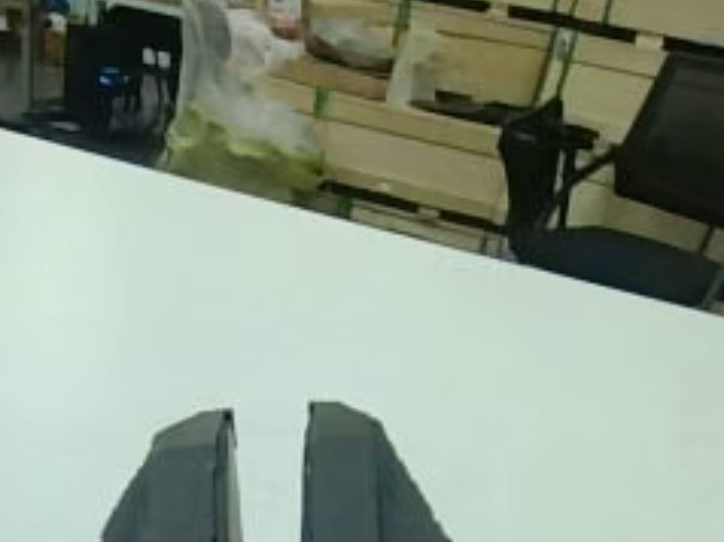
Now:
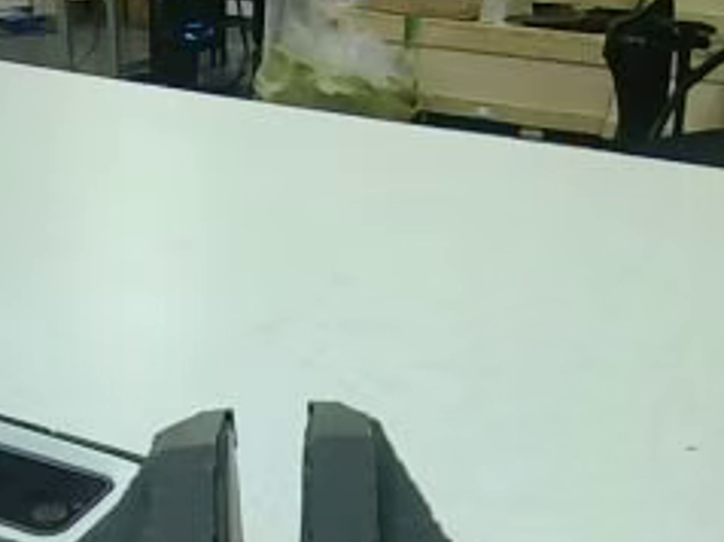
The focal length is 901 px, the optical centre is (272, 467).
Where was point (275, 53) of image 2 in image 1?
[189, 110]
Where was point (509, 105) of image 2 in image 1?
[409, 183]
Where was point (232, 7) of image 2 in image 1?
[149, 56]
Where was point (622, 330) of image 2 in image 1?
[496, 446]
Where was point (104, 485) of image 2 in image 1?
out of view
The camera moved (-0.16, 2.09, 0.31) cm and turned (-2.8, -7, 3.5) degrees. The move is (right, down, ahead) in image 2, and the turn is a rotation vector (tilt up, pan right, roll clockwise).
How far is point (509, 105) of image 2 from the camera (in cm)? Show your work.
In image 1: (409, 183)
Lens distortion: small
Corrected for the turn = (409, 183) rotated by (2.8, 7, -3.5) degrees = (508, 114)
Parallax in y = 114 - 105 = 9 px, too small to triangulate
Depth ≈ 251.1 cm
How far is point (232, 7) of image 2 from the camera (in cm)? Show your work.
In image 1: (149, 56)
Lens distortion: small
Corrected for the turn = (149, 56) rotated by (2.8, 7, -3.5) degrees = (232, 12)
Parallax in y = 12 - 7 = 5 px, too small to triangulate
Depth ≈ 359.1 cm
